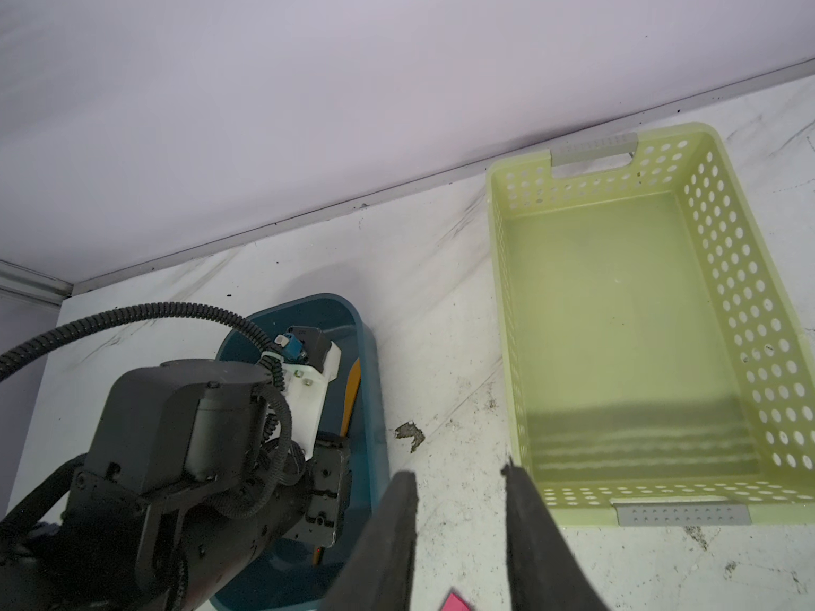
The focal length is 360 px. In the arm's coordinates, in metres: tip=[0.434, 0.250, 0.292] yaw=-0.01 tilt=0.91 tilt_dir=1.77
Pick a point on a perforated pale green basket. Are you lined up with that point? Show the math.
Perforated pale green basket: pixel (672, 415)
Spot straight below the gripper: (526, 460)
Offset right in the image ≈ 0.132 m
Offset up in the image ≈ 0.034 m
Image right, in the arm's axes = (cos(yaw), sin(yaw)) = (cos(-0.01), sin(-0.01)) = (1.000, -0.010)
Image up, in the arm's axes = (-sin(yaw), cos(yaw)) = (0.010, 1.000)
Move = offset right × image right + offset up × image up = 0.132 × (1.000, -0.010) + 0.034 × (0.010, 1.000) = (0.132, 0.033) m
Target = tip + move = (0.434, 0.250) + (0.132, 0.033) = (0.566, 0.283) m
Length of the move = √(0.132² + 0.033²) = 0.136 m
Lined up (within 0.02 m)? 0.136 ≥ 0.02, so no
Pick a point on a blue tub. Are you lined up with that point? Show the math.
Blue tub: pixel (283, 583)
Spot straight below the gripper: (526, 460)
Offset right in the image ≈ -0.223 m
Offset up in the image ≈ -0.094 m
Image right, in the arm's axes = (cos(yaw), sin(yaw)) = (cos(-0.01), sin(-0.01)) = (1.000, -0.010)
Image up, in the arm's axes = (-sin(yaw), cos(yaw)) = (0.010, 1.000)
Move = offset right × image right + offset up × image up = -0.223 × (1.000, -0.010) + (-0.094) × (0.010, 1.000) = (-0.224, -0.092) m
Target = tip + move = (0.434, 0.250) + (-0.224, -0.092) = (0.210, 0.158) m
Length of the move = √((-0.224)² + (-0.092)²) = 0.242 m
Lined up (within 0.02 m)? 0.242 ≥ 0.02, so no
